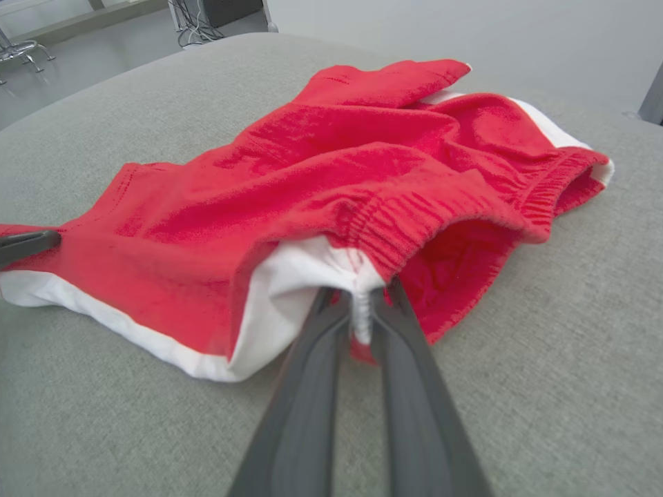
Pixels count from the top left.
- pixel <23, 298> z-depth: 7.9 in
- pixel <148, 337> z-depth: 6.6 in
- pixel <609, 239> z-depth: 6.4 in
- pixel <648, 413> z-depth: 4.4 in
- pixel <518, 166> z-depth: 7.1 in
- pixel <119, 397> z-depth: 6.2 in
